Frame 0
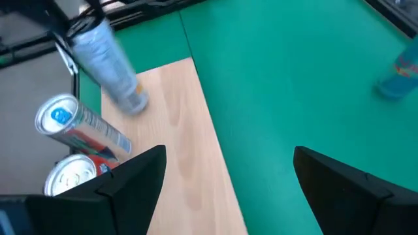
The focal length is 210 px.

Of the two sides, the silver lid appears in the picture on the left.
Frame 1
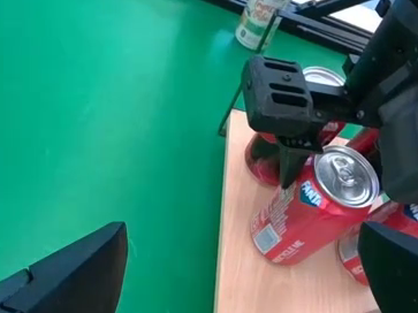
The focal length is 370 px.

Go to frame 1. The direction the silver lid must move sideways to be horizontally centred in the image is left.
